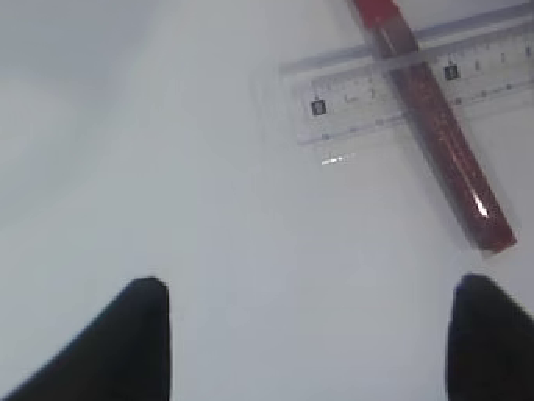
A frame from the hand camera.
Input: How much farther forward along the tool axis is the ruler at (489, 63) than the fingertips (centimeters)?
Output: 17.2
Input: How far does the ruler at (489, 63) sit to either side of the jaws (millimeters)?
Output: 67 right
